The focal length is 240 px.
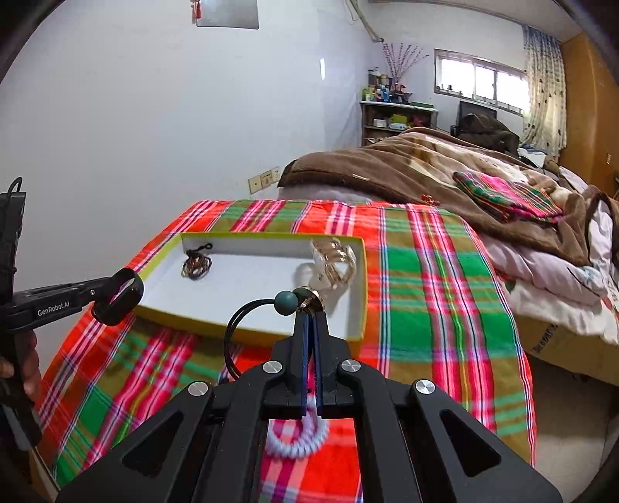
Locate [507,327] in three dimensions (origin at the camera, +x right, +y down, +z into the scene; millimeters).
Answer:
(221, 75, 186)

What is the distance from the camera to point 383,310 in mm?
237

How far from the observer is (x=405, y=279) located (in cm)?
26.9

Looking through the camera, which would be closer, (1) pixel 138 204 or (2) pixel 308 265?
(2) pixel 308 265

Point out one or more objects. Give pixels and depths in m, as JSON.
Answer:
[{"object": "green bead", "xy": [286, 301], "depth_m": 0.124}]

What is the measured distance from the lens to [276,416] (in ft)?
0.21

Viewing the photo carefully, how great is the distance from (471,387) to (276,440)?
6.78 inches

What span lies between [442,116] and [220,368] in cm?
266.2

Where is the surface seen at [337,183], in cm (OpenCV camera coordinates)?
(6.6, -17.3, 51.8)

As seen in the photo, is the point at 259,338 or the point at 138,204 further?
the point at 138,204

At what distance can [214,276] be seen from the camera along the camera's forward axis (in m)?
0.30

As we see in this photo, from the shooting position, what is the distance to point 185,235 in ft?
1.10

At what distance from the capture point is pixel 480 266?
0.27 m

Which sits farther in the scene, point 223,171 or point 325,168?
point 223,171

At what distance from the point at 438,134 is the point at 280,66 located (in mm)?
1136

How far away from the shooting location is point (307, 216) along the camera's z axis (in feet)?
1.29

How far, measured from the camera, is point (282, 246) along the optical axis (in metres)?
0.32

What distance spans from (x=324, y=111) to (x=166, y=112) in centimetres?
117.9
